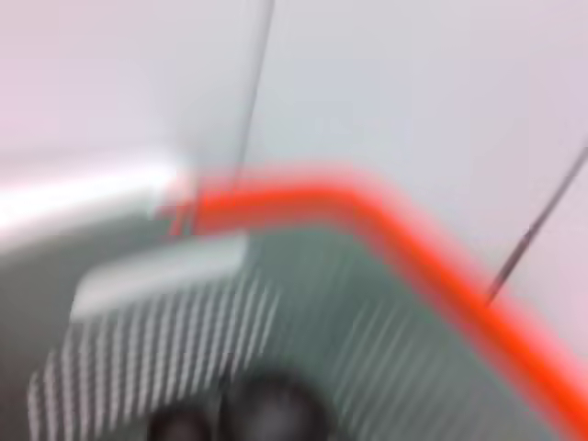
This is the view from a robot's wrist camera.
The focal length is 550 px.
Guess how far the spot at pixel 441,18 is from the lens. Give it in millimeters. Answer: 333 mm
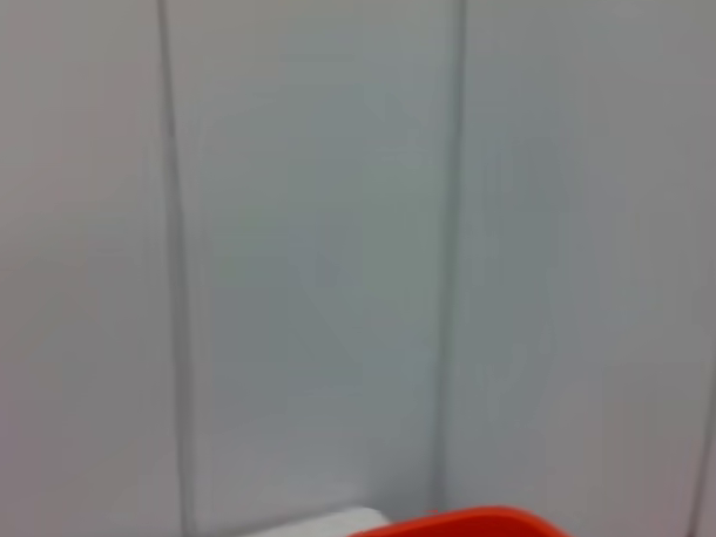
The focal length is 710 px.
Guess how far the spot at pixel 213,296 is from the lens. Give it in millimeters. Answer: 513 mm
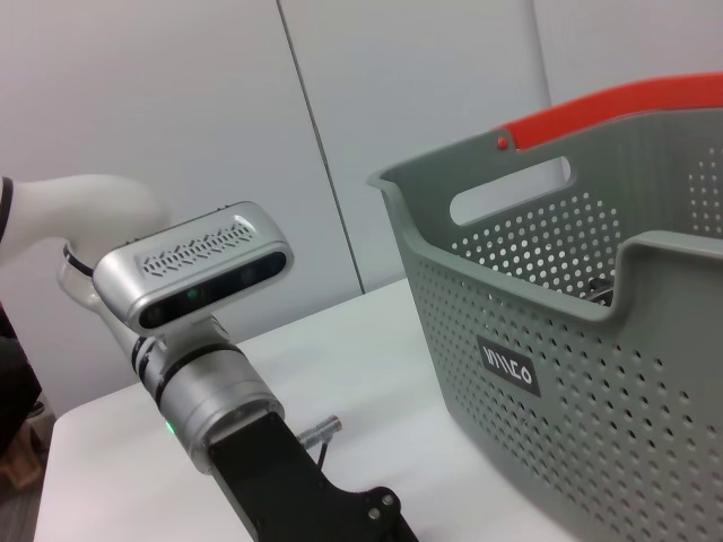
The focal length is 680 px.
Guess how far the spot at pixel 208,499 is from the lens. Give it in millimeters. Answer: 533 mm
